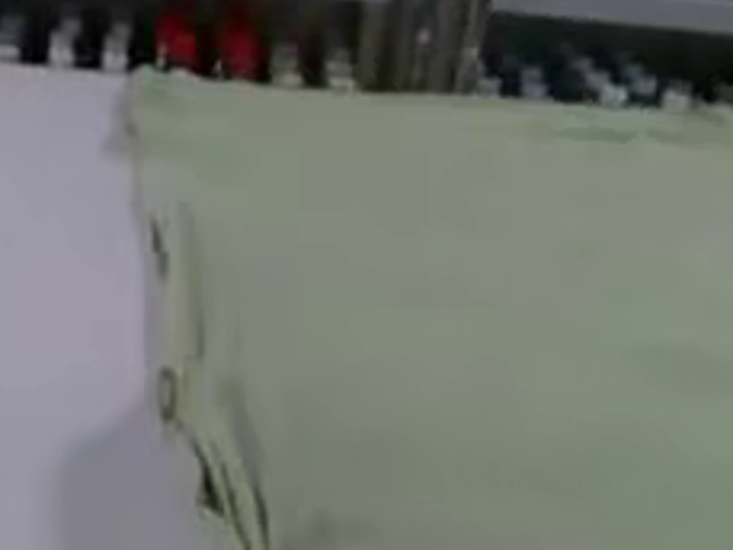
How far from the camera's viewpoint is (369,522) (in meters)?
0.308

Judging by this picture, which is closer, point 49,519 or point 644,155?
point 49,519

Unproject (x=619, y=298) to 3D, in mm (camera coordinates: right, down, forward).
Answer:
(101, 11, 456)

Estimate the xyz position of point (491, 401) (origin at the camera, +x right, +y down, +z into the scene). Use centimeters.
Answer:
(4.1, 4.4, 37.2)

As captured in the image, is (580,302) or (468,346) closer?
(468,346)

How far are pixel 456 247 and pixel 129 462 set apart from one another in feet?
0.678

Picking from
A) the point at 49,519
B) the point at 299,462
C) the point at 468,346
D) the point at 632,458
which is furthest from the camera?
the point at 468,346

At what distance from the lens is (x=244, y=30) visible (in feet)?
4.415

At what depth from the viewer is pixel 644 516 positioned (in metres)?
0.334

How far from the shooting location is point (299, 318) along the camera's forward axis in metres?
0.398

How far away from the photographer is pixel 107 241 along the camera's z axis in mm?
430

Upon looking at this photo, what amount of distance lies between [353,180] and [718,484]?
0.231m

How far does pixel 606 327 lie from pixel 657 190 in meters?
0.161

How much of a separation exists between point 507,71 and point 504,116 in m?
0.920

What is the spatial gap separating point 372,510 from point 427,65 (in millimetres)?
987

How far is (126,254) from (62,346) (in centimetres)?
7.3

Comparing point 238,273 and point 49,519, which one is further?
point 238,273

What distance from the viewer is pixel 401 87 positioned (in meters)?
1.321

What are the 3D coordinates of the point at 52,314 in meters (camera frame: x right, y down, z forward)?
(-0.115, 0.014, 0.375)

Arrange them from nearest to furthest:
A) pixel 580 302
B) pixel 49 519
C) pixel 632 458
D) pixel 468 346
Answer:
pixel 49 519 < pixel 632 458 < pixel 468 346 < pixel 580 302

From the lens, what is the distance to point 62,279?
1.306 ft

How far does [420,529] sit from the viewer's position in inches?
12.19

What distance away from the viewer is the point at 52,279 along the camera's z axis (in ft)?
1.302
